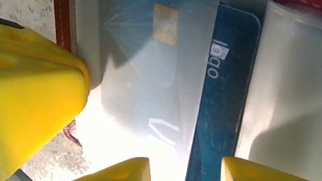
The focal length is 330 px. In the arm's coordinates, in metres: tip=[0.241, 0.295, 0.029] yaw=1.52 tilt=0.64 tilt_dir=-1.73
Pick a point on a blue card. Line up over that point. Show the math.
Blue card: at (225, 100)
Where the gripper would land: (205, 153)
Offset right in the image ≈ 0.005 m
Offset up in the image ≈ 0.020 m
Image right, in the arm's axes = (cos(yaw), sin(yaw)) = (cos(1.52), sin(1.52)) = (0.051, 0.999)
Image up, in the arm's axes = (-sin(yaw), cos(yaw)) = (-0.999, 0.051)
Move = offset right × image right + offset up × image up = 0.005 × (0.051, 0.999) + 0.020 × (-0.999, 0.051) = (-0.020, 0.006) m
Target = tip + move = (0.241, 0.295) + (-0.020, 0.006) = (0.221, 0.301) m
Length of the move = √((-0.020)² + 0.006²) = 0.021 m
Lined up already (within 0.02 m)? 0.021 ≥ 0.02, so no
